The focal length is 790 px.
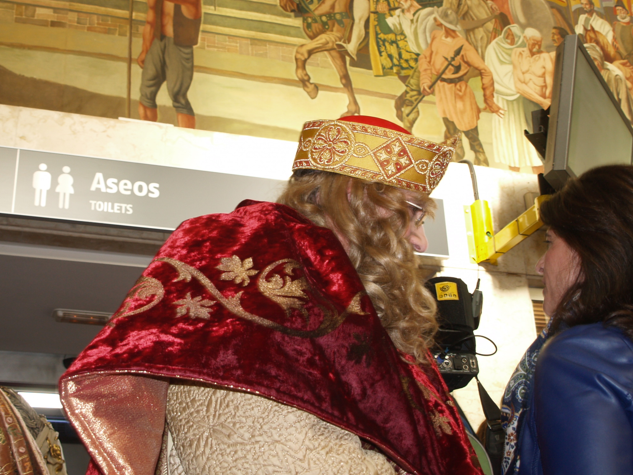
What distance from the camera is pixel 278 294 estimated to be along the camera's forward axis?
138cm

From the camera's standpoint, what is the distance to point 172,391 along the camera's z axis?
4.57 ft

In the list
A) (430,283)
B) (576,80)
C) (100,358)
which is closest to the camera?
(100,358)

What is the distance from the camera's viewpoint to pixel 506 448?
1.68 m

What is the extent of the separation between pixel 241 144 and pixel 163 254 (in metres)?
2.72

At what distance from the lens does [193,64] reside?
437 centimetres

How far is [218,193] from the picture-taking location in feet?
12.4

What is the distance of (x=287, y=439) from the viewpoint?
4.10 feet

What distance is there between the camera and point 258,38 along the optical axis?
182 inches

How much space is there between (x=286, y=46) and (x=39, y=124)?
158cm

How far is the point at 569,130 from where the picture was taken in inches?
137

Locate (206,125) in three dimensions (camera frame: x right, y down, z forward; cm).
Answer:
(-59, -60, 422)

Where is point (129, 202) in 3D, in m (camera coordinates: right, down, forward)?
(-0.87, -0.16, 3.62)

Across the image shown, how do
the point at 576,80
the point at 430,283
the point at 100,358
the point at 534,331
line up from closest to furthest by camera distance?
the point at 100,358 < the point at 430,283 < the point at 576,80 < the point at 534,331

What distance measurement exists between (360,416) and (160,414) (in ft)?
1.23

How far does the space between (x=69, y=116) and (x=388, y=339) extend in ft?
9.51

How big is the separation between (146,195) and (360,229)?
2080 mm

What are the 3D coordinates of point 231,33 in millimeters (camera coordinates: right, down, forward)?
(-498, -1190, 4569)

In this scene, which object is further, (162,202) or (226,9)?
(226,9)

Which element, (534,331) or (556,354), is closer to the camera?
(556,354)

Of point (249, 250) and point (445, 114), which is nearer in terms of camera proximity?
point (249, 250)

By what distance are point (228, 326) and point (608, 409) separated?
648mm

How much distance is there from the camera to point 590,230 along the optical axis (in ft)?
5.33
